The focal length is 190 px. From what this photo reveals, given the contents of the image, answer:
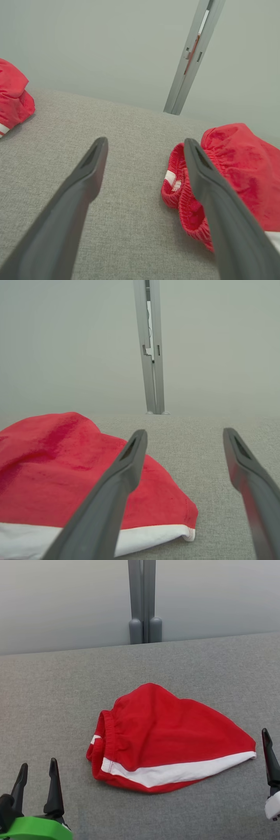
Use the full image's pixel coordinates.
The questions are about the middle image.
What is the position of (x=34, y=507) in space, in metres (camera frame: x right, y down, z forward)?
(-0.109, 0.092, 0.223)

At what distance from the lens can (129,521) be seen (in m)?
0.210

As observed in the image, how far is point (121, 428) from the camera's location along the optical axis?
427 mm

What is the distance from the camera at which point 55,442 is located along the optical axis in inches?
10.92

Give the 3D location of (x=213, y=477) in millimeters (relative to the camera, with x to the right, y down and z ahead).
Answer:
(106, 85, 266)

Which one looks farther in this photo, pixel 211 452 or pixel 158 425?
pixel 158 425

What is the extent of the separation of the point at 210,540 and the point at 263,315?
67.3 centimetres

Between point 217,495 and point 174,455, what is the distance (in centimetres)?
9.9

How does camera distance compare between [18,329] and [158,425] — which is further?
[18,329]

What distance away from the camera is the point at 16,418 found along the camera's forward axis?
21.48 inches

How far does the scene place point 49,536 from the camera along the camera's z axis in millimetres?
207

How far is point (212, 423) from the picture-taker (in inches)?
16.30

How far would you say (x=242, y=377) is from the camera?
2.140ft

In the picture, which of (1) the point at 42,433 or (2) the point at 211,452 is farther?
(2) the point at 211,452

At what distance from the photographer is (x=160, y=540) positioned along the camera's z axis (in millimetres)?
187

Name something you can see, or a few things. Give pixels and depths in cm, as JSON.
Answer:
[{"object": "garment", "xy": [46, 467], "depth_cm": 24.6}]

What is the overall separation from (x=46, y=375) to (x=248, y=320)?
79.1 centimetres

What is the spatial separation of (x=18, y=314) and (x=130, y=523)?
2.804ft
